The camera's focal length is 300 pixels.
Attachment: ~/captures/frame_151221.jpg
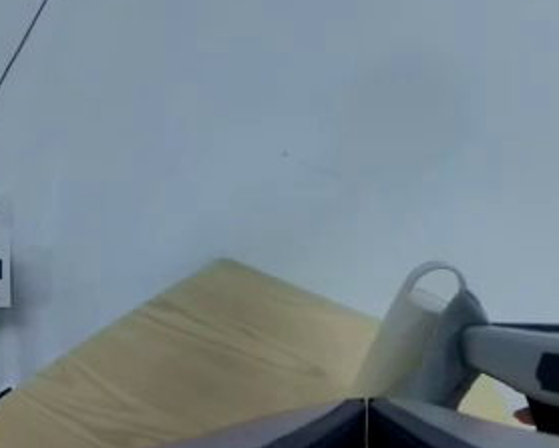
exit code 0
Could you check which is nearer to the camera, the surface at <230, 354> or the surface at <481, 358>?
surface at <481, 358>

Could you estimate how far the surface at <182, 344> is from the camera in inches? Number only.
13.9

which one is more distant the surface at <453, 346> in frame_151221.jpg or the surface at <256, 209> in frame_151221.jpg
surface at <256, 209> in frame_151221.jpg

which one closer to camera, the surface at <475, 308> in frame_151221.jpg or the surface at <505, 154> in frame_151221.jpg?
surface at <475, 308> in frame_151221.jpg

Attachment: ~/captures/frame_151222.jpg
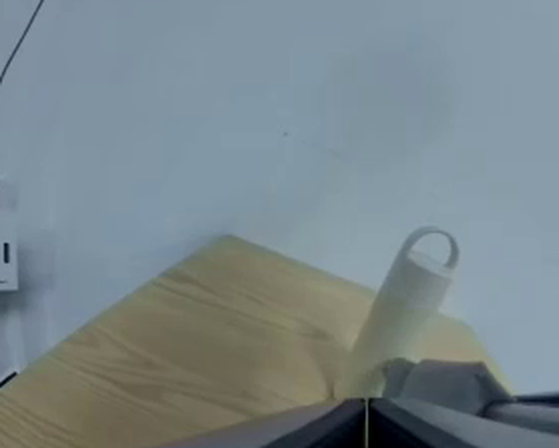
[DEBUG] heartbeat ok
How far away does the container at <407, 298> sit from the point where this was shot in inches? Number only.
9.6

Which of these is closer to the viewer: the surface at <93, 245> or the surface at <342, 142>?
surface at <342, 142>

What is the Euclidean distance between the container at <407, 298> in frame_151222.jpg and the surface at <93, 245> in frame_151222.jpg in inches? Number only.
31.8

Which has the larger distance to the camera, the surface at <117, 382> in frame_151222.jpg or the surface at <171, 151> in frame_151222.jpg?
surface at <171, 151> in frame_151222.jpg

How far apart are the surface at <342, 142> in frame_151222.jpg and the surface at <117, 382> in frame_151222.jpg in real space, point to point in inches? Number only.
21.3

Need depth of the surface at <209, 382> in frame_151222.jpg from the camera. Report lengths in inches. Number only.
11.0

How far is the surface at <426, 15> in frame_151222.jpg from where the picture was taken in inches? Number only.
20.1

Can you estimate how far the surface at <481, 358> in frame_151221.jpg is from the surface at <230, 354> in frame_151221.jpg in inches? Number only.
11.7

